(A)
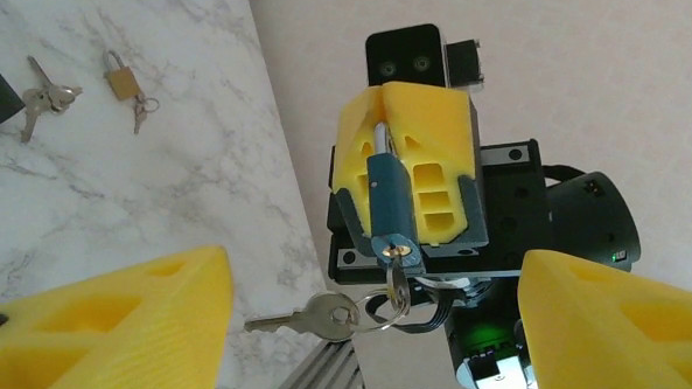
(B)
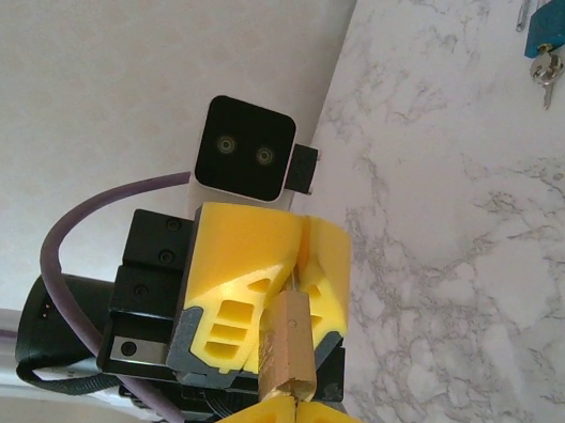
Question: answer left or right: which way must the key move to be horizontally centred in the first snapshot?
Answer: Right.

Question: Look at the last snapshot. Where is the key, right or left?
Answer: Right.

